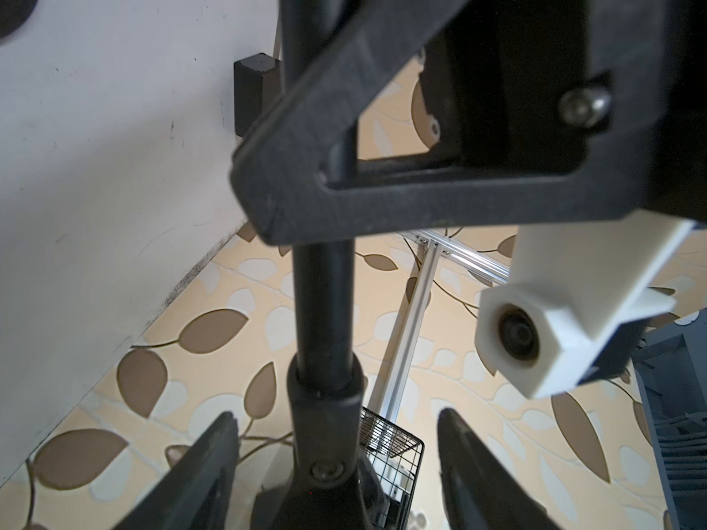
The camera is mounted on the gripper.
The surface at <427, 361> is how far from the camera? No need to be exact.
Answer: Roughly 57 centimetres
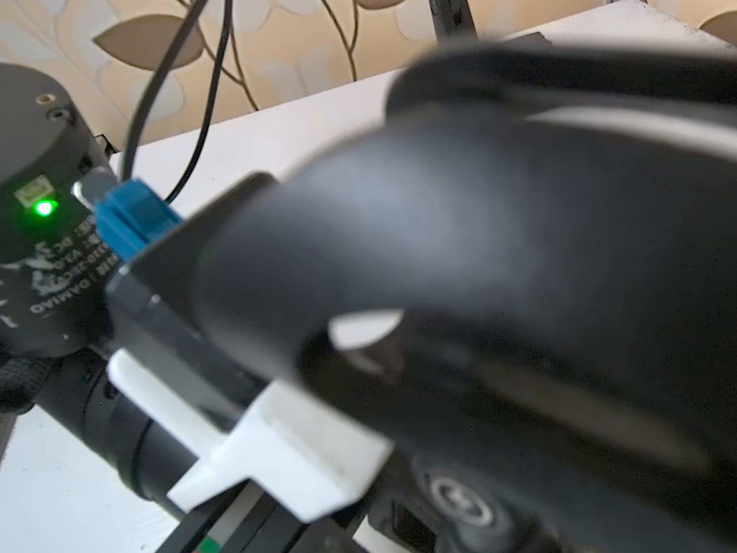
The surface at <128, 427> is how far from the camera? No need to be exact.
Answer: Roughly 16 centimetres
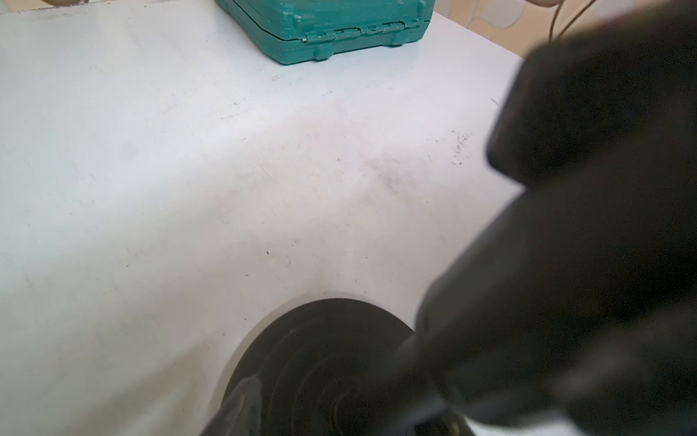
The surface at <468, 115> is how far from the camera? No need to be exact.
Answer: Roughly 34 centimetres
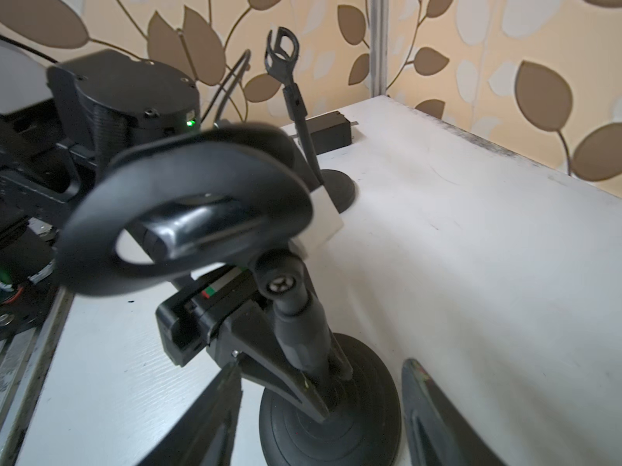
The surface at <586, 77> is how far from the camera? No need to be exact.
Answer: Roughly 34 centimetres
